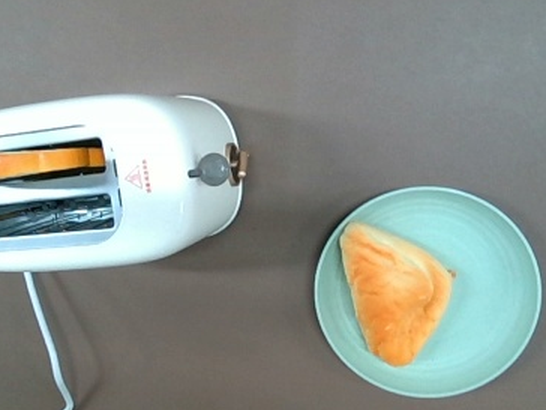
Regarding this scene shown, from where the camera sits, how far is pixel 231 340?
1.951ft

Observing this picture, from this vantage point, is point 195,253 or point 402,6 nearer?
point 402,6

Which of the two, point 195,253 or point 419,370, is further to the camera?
point 195,253

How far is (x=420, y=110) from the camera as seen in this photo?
529mm

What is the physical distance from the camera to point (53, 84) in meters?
0.60

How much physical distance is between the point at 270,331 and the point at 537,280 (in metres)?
0.26

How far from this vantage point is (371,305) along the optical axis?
0.51 metres

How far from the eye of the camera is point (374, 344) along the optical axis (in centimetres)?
53.5

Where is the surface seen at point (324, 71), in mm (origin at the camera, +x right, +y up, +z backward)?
(47, 121, -542)

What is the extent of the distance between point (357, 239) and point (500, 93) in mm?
175

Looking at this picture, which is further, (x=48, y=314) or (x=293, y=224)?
(x=48, y=314)

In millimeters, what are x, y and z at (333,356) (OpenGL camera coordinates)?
(61, -153, -574)

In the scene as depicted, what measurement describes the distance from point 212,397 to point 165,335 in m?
0.08

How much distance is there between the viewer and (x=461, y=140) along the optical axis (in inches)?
20.64

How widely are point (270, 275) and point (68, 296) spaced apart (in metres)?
0.23

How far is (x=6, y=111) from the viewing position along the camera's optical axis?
1.448 ft

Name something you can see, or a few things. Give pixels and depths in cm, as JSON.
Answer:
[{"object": "toaster button", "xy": [209, 167], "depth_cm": 42.7}]

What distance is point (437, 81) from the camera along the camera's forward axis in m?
0.52
